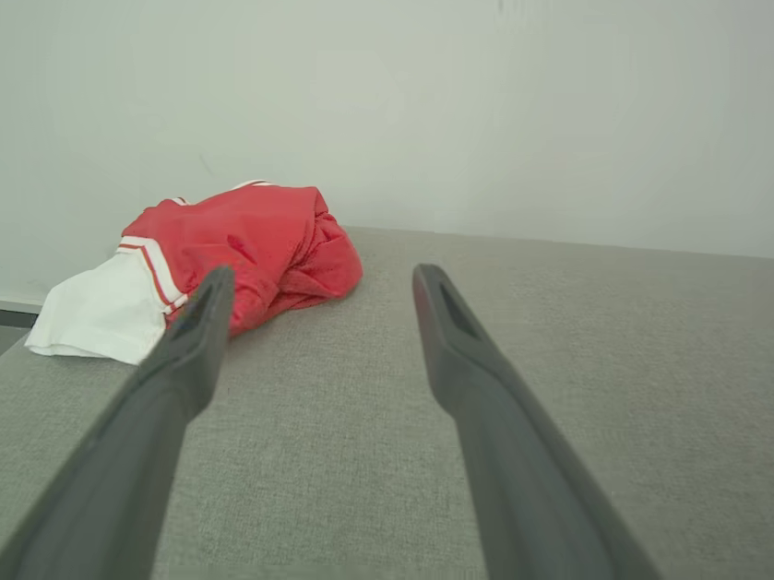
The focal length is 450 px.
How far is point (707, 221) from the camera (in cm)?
60.5
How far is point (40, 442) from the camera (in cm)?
25.7
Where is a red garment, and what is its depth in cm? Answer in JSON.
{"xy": [265, 230], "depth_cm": 31.5}
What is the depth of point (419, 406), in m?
0.269
